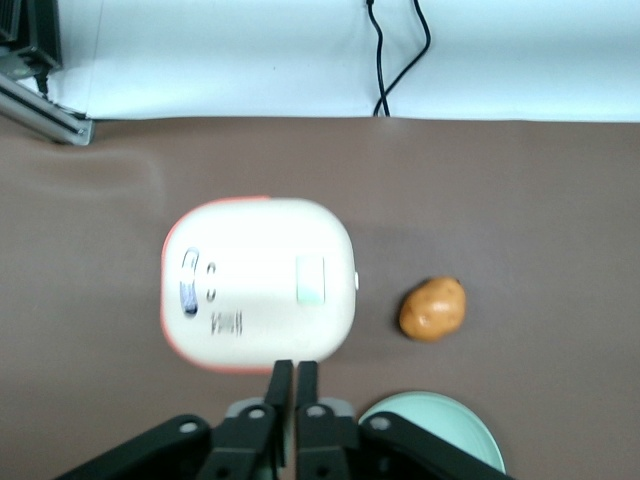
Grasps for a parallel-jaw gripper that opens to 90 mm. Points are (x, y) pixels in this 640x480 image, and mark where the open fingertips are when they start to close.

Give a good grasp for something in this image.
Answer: [[413, 281], [450, 338]]

